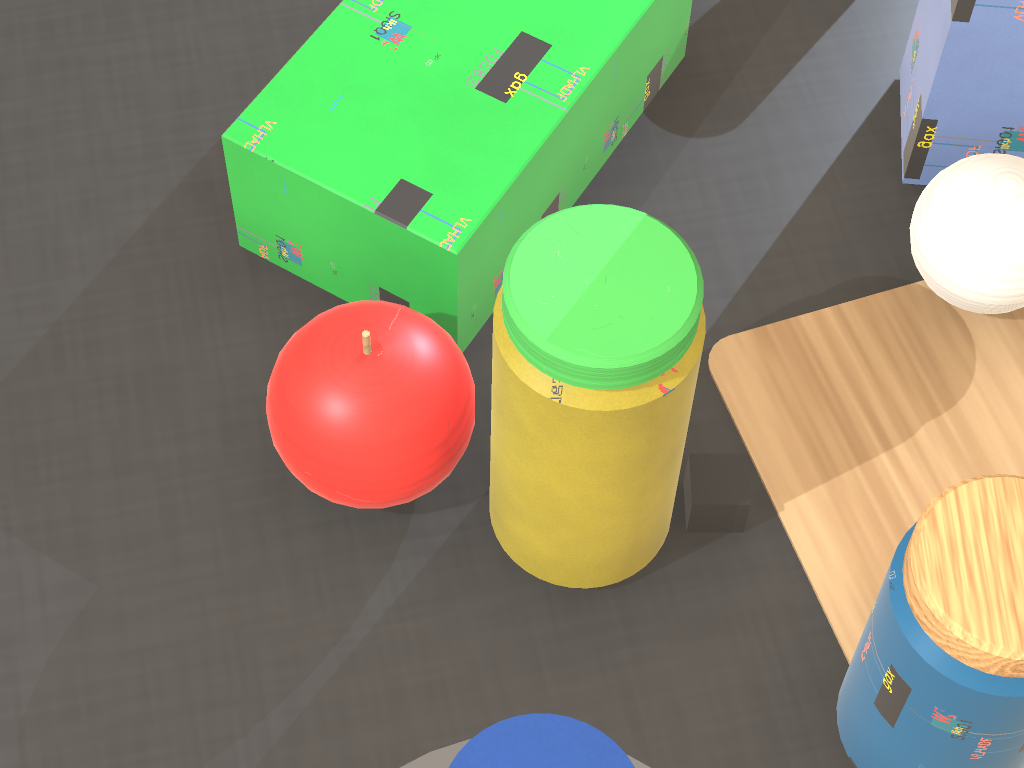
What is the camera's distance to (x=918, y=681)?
53.1 centimetres

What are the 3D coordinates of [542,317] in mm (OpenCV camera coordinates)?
(8, -18, 531)

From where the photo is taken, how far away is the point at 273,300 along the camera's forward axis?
2.293ft

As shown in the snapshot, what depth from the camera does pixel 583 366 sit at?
526 millimetres

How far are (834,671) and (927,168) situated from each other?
205 mm

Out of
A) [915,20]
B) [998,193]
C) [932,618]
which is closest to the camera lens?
[932,618]

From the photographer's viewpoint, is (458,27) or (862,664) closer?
(862,664)

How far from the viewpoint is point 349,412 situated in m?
0.60

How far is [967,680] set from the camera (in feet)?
1.70

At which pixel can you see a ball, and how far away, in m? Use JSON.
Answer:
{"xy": [973, 233], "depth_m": 0.658}

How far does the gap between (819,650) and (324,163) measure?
0.756ft

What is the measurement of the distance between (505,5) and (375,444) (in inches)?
7.13

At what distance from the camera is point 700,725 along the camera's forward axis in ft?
2.01

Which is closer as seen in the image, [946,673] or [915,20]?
[946,673]

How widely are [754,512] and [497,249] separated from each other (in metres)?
0.13

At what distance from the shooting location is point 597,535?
0.60 m

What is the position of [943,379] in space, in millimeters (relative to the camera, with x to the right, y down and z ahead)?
(153, -2, 684)

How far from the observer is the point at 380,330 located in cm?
61.7
